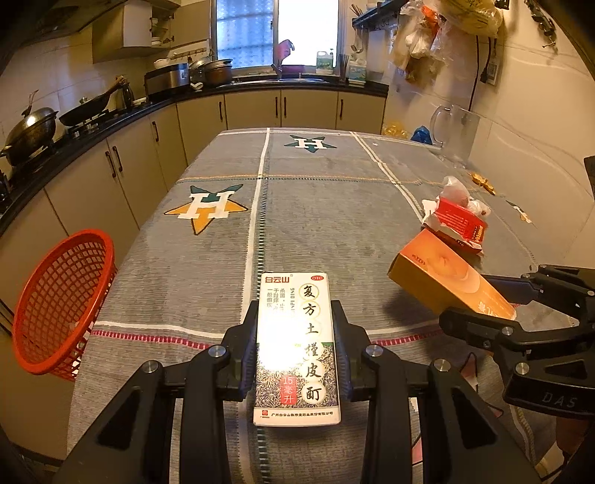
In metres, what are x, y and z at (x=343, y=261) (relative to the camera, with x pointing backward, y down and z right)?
(-0.203, 0.013, 0.043)

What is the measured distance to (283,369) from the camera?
8.6 cm

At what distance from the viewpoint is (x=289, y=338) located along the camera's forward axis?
9.5 cm

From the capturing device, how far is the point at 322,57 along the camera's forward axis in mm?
1419

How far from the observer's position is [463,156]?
427 mm

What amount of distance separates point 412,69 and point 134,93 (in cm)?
186.8

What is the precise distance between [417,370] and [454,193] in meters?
0.253

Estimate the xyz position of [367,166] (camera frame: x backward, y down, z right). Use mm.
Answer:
(-365, -140, 124)

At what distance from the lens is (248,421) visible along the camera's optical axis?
0.104 metres

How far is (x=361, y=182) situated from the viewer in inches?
12.49

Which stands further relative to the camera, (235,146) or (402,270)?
(235,146)

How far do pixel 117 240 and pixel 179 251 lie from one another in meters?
0.913

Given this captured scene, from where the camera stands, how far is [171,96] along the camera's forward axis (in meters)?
1.121

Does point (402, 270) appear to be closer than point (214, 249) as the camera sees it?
Yes

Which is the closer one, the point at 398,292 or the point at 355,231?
the point at 398,292

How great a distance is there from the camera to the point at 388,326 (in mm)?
156

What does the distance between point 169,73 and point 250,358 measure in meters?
1.701

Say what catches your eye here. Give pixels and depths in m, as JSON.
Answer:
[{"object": "grey star-patterned cloth table", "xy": [316, 223], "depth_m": 0.241}, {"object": "white medicine carton", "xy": [296, 346], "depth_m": 0.093}]
